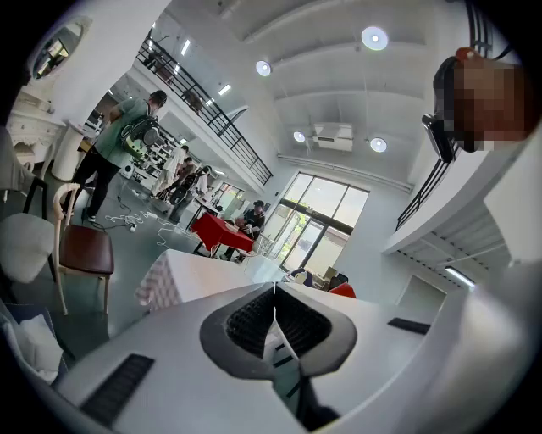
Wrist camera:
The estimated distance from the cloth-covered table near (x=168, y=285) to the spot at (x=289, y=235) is 4.97 m.
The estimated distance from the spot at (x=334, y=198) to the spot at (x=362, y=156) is 2.24 m.
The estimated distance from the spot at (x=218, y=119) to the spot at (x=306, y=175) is 4.58 m.
